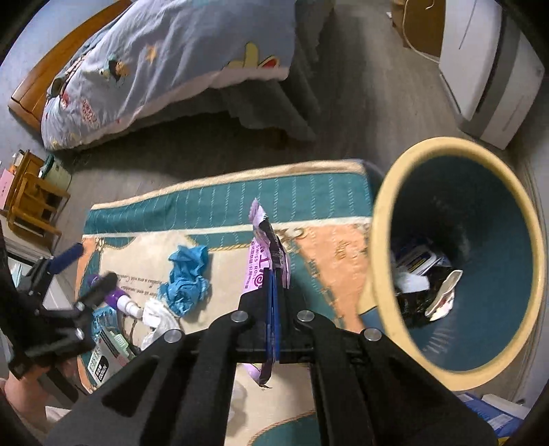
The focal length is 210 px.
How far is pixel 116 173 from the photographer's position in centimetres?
75.6

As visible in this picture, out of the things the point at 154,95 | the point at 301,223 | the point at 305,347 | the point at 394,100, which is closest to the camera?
the point at 305,347

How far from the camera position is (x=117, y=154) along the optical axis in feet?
2.68

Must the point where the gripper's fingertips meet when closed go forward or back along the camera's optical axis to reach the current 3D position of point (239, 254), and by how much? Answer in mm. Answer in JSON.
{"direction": "forward", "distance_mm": 82}

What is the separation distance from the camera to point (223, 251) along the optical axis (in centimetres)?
21.8

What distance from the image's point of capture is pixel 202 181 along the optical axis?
0.25m

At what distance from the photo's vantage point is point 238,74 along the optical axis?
237mm

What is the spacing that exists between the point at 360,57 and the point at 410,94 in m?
0.32

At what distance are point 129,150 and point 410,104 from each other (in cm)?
115.6

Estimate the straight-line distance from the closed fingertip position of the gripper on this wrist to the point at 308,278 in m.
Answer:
0.06

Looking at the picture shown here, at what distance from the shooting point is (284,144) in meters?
0.54

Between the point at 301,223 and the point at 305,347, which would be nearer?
the point at 305,347

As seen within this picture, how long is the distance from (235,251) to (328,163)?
0.14 meters

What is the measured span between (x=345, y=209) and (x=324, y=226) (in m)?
0.03

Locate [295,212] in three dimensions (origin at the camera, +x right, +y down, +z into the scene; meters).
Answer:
(0.024, -0.012, 0.208)

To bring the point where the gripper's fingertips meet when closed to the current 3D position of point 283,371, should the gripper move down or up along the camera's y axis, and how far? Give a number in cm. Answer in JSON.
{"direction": "down", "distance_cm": 9.8}

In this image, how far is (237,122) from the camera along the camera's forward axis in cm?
62.7

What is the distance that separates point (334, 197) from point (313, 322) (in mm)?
148

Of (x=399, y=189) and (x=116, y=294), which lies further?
(x=116, y=294)

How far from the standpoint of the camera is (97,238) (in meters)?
0.29

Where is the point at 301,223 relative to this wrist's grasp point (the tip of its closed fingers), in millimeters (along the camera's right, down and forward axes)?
(28, -37, 73)

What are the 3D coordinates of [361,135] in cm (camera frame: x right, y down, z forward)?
(24.1, -24.1, 49.7)

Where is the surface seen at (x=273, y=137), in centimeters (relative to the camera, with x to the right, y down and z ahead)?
(0.6, -22.4, 50.8)

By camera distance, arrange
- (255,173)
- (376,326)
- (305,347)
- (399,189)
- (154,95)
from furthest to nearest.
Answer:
(154,95) > (255,173) > (399,189) > (376,326) > (305,347)

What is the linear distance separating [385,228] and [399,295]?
0.660 feet

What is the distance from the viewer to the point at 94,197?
2.514ft

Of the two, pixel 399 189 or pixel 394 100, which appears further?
pixel 394 100
